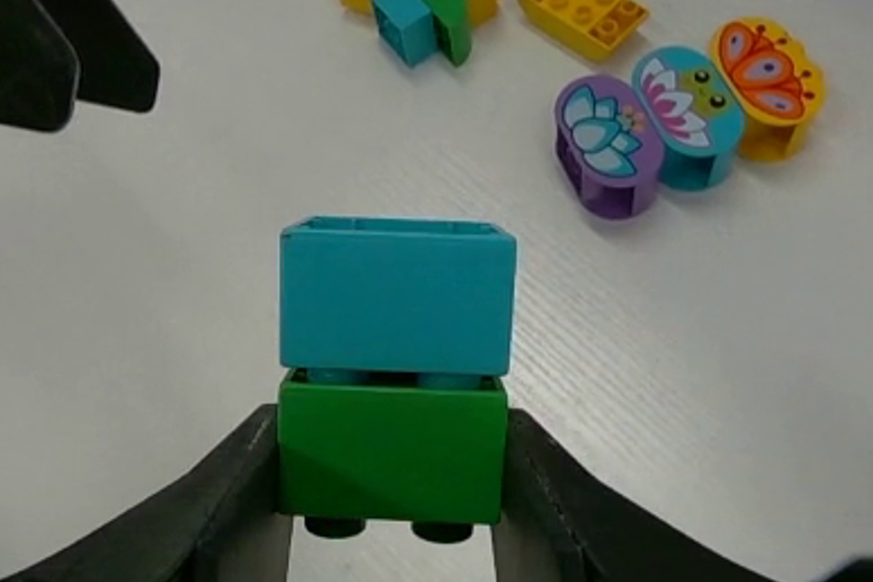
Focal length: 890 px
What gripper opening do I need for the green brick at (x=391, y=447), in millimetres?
about 19 millimetres
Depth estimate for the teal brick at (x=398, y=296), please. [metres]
about 0.120 metres
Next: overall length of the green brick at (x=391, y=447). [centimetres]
about 3.1 centimetres
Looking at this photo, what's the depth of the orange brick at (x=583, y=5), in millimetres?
about 445 millimetres
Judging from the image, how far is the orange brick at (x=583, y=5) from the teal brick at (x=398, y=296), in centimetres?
about 37.0 centimetres
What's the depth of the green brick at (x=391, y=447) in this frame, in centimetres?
about 12.3 centimetres
